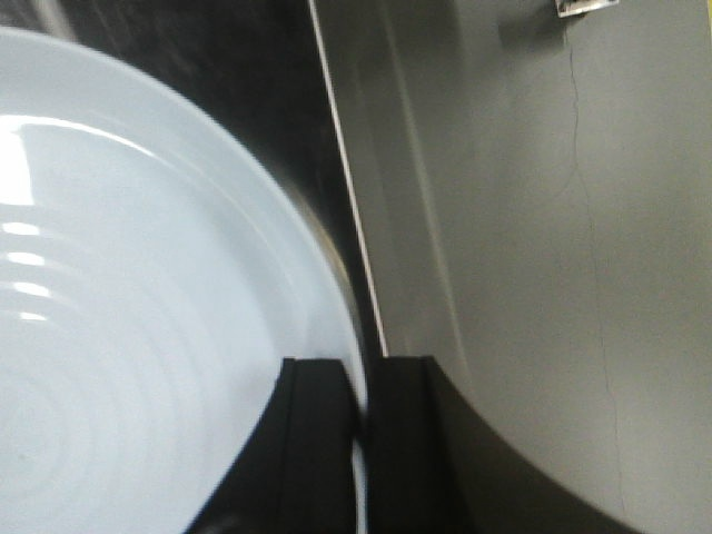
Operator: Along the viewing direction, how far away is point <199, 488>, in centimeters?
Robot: ~14.1 centimeters
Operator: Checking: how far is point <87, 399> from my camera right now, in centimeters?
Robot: ~14.4 centimeters
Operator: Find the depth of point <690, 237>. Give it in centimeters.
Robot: ~93.4 centimeters
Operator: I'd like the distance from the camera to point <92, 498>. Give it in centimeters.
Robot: ~14.3 centimeters
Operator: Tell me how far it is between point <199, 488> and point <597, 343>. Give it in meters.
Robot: ~0.919 meters
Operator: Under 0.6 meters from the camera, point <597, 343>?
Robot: nope
